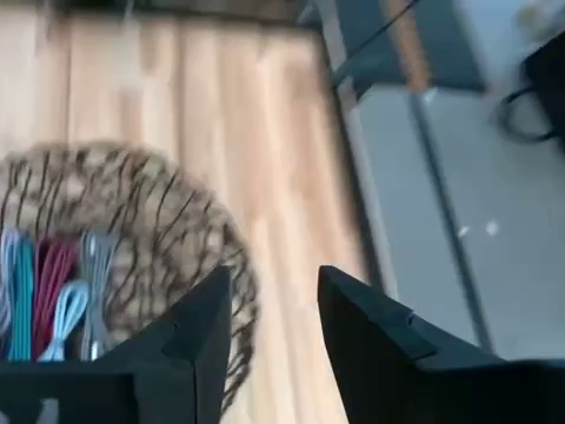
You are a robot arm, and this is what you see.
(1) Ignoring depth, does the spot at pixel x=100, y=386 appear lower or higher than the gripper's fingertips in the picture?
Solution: Lower
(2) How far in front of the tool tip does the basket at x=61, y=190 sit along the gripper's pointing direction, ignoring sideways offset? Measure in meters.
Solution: About 0.308 meters
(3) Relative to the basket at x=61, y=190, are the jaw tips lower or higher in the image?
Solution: Lower
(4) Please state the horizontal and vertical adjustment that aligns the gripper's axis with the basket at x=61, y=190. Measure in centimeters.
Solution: Left 20.8 centimeters, then down 6.7 centimeters
